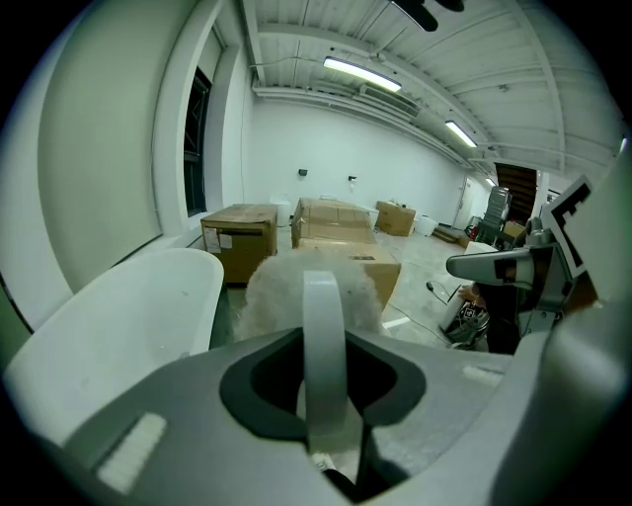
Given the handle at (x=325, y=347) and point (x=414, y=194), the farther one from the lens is point (x=414, y=194).
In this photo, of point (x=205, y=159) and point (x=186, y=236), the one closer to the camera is point (x=186, y=236).
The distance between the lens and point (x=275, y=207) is 141 centimetres.
